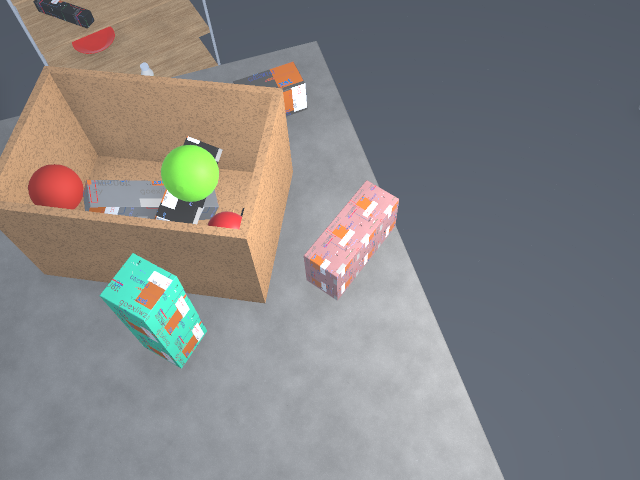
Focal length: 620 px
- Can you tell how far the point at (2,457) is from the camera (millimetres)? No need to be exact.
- 904 mm
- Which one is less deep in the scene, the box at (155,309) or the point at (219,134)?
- the box at (155,309)
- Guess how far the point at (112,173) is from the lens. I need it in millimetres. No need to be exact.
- 1134 mm
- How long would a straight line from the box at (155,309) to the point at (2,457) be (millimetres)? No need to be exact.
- 359 mm
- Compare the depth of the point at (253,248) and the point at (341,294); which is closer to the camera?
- the point at (253,248)
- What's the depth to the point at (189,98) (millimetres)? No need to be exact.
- 967 mm
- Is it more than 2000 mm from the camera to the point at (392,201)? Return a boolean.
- false
